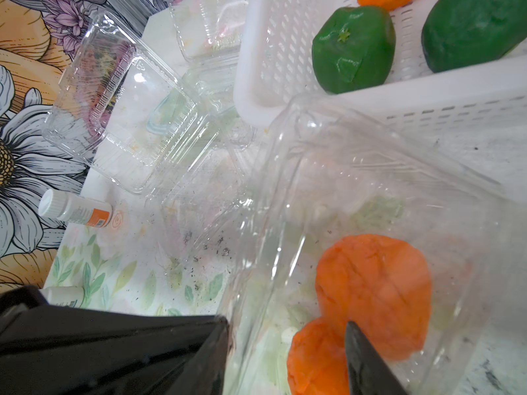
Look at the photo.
Query: What's the distance from the claw tips to the lid at pixel x=51, y=206?
Options: 891 mm | 280 mm | 606 mm | 412 mm
Result: 412 mm
